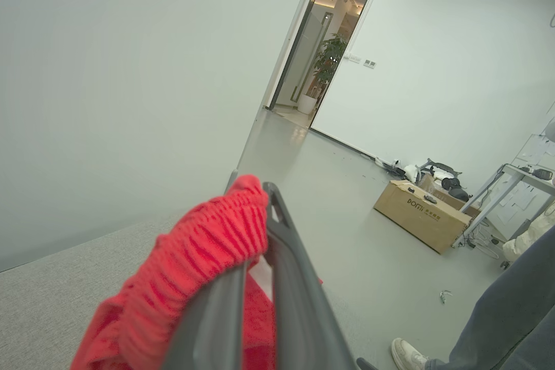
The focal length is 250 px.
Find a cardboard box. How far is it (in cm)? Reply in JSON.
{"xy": [420, 213], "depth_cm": 181.3}
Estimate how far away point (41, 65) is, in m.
0.456
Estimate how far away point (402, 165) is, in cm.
356.7
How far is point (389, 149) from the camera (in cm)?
362.4
